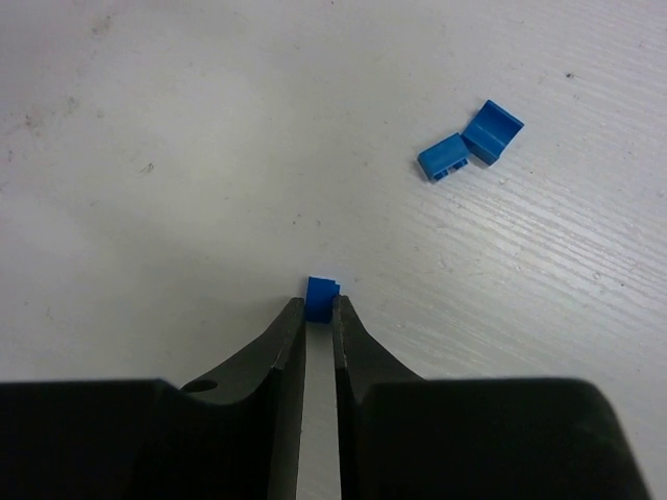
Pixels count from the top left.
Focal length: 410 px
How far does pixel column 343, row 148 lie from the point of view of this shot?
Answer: 0.155 m
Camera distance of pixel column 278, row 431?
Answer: 0.077 m
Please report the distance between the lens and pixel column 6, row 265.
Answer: 0.164 m
